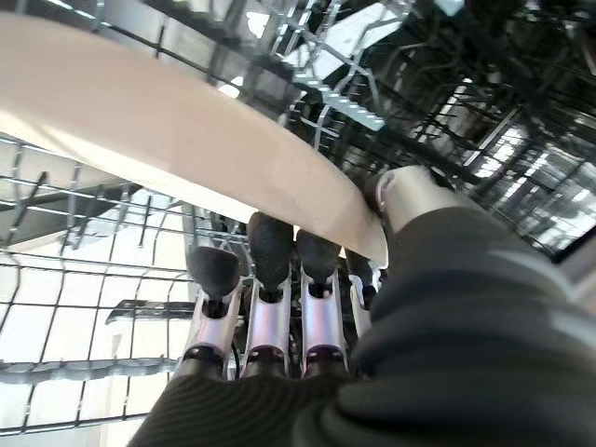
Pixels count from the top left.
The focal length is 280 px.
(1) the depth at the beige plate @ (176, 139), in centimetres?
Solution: The distance from the camera to the beige plate @ (176, 139) is 6.9 cm.
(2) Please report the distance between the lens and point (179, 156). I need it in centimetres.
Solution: Point (179, 156) sits 6.9 cm from the camera.
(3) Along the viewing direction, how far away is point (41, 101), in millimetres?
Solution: The depth of point (41, 101) is 62 mm.
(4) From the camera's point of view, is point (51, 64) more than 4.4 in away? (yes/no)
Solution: No
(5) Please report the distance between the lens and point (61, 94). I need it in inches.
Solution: In camera coordinates, point (61, 94) has a depth of 2.5 in.
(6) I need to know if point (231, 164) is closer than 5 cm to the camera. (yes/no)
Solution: No
